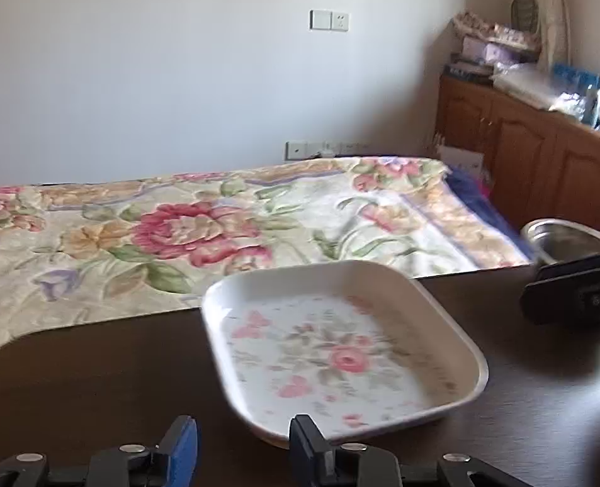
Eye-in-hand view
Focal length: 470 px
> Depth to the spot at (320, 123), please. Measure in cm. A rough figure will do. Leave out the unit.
205
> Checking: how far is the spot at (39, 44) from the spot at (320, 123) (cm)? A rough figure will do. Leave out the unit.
122
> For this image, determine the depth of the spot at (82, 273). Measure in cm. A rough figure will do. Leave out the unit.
78
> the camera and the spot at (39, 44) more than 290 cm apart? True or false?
false
